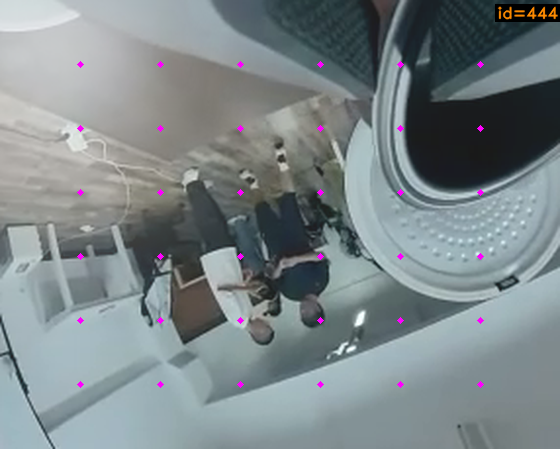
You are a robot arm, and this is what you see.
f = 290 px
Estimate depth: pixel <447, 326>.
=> 2.43 m.
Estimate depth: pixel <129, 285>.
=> 3.06 m.
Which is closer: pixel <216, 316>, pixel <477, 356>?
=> Pixel <477, 356>.
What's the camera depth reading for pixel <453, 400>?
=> 2.35 m.
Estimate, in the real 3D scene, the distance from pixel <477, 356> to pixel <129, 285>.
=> 3.54 m.
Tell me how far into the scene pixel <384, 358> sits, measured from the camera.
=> 2.64 m.
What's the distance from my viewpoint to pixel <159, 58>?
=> 0.44 m.
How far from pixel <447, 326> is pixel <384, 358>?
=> 0.71 m.
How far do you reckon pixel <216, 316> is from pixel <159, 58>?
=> 4.41 m.
